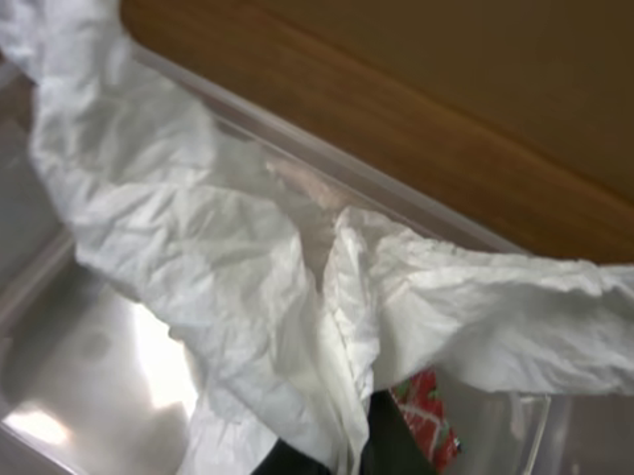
Between point (312,100) and point (547,449), the greater distance from the camera belongs to point (312,100).
The depth of point (242,120) is 19.8 cm.
For point (492,66) versus point (192,277), closer to the camera is point (192,277).
The z-distance from the camera to point (581,45) is 23.7 cm.
Looking through the camera, point (252,93) is about 32.0 cm away.
